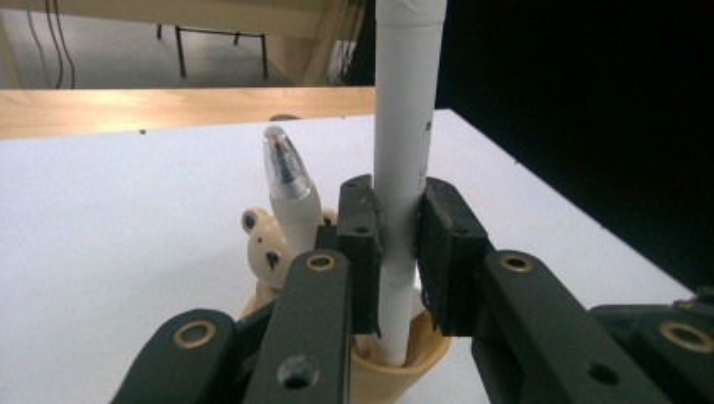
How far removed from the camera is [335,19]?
5.384 feet

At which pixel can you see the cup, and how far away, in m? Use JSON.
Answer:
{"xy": [396, 374], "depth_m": 0.103}

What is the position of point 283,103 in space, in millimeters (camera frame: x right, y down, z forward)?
(-87, -118, 436)

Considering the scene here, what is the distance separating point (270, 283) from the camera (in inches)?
4.28

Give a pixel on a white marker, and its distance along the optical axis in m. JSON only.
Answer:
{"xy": [406, 152], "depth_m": 0.092}

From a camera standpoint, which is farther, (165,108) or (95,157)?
(165,108)

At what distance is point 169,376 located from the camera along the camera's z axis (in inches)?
1.95

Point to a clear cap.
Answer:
(287, 180)

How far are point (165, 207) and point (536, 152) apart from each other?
1.01m

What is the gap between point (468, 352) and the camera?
9.03 inches

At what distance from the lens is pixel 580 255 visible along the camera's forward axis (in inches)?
14.00

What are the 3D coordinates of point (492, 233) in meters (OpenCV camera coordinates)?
(0.124, 0.028, 0.334)

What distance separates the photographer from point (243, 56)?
2016 millimetres

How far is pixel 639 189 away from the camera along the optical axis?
0.85m

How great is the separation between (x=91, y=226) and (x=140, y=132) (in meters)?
0.10

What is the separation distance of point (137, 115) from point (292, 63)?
5.552 feet

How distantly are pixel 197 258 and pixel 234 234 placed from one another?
30 mm

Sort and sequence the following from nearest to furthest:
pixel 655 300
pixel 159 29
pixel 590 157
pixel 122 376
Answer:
pixel 122 376 → pixel 655 300 → pixel 590 157 → pixel 159 29

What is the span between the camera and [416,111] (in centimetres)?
8.8

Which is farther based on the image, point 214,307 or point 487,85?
point 487,85
